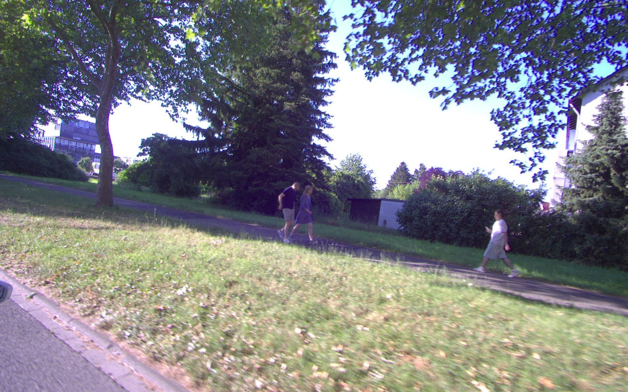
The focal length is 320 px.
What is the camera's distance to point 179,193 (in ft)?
119

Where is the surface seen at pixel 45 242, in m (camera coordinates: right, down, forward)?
(-5.09, 0.68, 6.09)

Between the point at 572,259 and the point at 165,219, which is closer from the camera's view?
the point at 165,219

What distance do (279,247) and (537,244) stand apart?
16347mm

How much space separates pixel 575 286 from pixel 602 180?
12.0 meters

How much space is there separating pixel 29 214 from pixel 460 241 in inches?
731

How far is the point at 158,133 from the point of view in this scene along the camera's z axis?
38.3 meters

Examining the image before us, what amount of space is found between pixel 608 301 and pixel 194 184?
97.0 ft

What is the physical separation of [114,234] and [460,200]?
18.1m

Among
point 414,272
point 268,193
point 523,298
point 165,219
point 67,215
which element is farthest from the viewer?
point 268,193

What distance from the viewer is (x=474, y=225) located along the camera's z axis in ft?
59.7

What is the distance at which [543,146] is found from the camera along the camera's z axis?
8.69 metres

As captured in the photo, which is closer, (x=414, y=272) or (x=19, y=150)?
(x=414, y=272)

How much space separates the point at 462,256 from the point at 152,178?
37056mm

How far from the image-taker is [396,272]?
6978mm

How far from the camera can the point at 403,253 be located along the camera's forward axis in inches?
408

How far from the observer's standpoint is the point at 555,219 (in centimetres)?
1806

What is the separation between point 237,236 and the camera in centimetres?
957

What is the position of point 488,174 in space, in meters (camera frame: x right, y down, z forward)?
(10.74, -1.80, 20.06)

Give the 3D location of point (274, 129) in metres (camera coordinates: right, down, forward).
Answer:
(-3.07, -5.46, 24.24)

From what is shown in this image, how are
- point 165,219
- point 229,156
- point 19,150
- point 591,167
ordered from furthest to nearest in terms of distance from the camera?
1. point 19,150
2. point 229,156
3. point 591,167
4. point 165,219

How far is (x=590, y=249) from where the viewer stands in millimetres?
16560

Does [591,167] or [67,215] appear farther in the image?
[591,167]
